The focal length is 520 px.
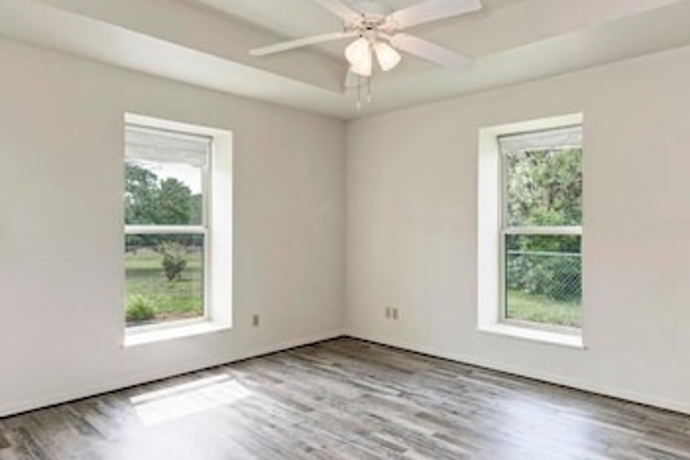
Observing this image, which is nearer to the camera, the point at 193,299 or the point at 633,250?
the point at 633,250

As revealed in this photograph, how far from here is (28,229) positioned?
355cm

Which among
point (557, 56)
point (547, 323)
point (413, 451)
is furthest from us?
point (547, 323)

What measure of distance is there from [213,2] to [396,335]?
3.36m

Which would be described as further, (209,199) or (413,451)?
(209,199)

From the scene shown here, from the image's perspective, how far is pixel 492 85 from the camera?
4.20 meters

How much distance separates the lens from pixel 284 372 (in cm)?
435

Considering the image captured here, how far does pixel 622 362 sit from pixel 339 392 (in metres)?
2.04

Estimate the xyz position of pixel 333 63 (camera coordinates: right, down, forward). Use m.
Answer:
(-0.08, -1.43, 4.47)

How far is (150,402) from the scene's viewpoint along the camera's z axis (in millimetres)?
3697

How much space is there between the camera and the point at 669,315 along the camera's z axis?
3.37 meters

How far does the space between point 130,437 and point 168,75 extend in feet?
8.52

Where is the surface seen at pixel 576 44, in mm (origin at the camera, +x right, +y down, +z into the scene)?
(1501, -1192, 3235)

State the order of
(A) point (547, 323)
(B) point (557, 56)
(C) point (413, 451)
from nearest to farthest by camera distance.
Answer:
(C) point (413, 451) < (B) point (557, 56) < (A) point (547, 323)

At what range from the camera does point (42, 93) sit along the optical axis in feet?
11.8

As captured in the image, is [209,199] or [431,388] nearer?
[431,388]

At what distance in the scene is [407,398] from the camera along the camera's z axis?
3.69 metres

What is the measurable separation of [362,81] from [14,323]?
3025 mm

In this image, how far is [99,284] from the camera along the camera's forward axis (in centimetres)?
389

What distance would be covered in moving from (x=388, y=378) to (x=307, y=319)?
4.60 feet

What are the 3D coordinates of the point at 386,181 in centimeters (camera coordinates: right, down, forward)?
(44, -49, 523)

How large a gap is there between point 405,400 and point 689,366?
6.17 feet

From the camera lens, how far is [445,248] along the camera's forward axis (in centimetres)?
473
